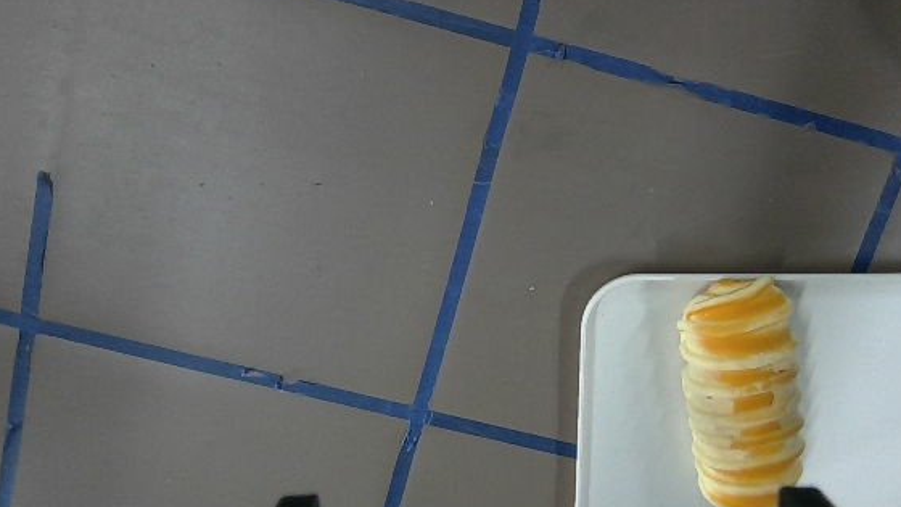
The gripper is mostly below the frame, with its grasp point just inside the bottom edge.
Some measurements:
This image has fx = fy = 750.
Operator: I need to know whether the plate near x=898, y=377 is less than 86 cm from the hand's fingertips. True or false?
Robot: True
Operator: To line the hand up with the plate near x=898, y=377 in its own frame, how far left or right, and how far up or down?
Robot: Right by 24.4 cm, down by 6.5 cm
